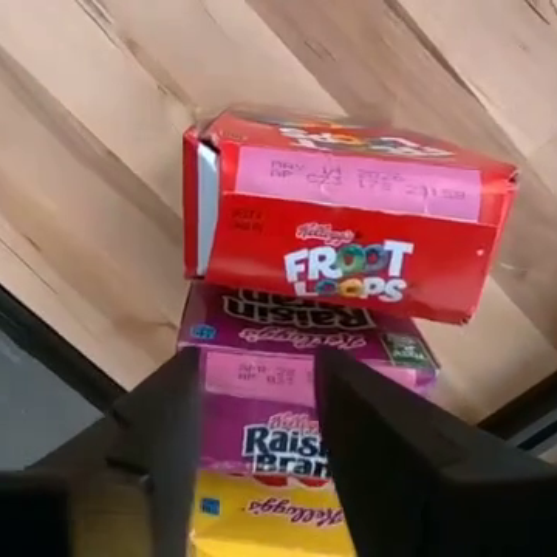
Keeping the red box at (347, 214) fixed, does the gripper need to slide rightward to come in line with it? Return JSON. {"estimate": true}
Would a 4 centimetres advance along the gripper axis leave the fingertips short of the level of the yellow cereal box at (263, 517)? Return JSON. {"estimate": false}
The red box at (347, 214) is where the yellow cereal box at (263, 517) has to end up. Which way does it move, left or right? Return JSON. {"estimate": "right"}
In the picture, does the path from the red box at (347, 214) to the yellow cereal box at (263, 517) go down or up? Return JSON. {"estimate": "down"}
